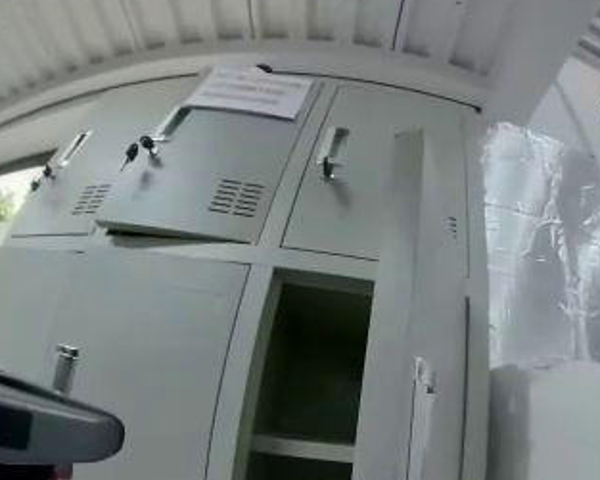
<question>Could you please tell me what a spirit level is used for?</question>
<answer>A spirit level is used to check whether a surface is perfectly horizontal or vertical.</answer>
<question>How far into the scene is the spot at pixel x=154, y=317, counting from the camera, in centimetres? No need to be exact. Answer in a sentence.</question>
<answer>Its depth is about 36 cm.</answer>
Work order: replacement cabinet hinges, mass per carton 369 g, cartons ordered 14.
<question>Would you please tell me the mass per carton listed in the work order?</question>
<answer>The mass per carton is listed as 369 g.</answer>
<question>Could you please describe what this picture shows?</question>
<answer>The picture shows a tilted view of a bank of grey metal lockers with keys hanging from some of the locks, a sheet of paper on one of the upper doors, and part of a dark device at the lower left.</answer>
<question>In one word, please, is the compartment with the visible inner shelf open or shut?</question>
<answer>Open</answer>
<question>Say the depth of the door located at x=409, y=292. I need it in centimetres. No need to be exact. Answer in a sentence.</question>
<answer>I'd say 12 cm.</answer>
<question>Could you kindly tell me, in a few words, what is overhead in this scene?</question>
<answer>A pale ribbed ceiling</answer>
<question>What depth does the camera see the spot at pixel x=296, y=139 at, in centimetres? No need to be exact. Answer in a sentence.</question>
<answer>The spot at pixel x=296, y=139 sits about 52 cm away.</answer>
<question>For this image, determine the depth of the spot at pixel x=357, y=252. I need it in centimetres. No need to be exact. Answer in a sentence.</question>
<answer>Its depth is about 39 cm.</answer>
